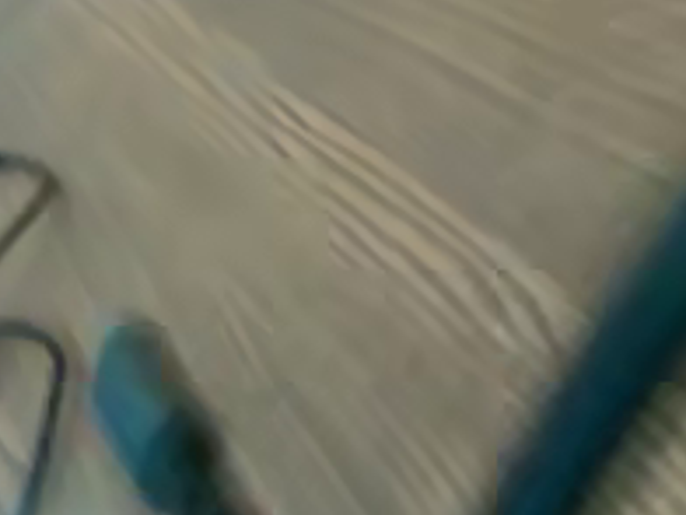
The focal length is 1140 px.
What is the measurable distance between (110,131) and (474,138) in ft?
0.729

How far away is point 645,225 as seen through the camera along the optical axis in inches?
11.68

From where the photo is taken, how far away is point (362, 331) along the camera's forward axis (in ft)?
1.124

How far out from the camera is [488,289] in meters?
0.320

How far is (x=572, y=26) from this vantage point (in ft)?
1.215

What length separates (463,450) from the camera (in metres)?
0.289

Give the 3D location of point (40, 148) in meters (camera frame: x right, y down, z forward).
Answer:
(-0.142, -0.051, 0.572)

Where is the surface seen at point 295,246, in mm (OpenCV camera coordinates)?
(-14, -3, 392)

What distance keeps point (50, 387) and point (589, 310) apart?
8.90 inches

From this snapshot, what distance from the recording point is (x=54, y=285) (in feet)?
1.578

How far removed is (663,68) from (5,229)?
12.81 inches

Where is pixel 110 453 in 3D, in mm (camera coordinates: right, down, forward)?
(-75, 65, 385)

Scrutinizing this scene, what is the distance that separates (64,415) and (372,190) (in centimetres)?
13.9

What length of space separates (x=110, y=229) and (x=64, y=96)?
141mm

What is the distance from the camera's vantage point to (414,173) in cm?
37.4

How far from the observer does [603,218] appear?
1.011 ft

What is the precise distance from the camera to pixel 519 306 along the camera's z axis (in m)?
0.308
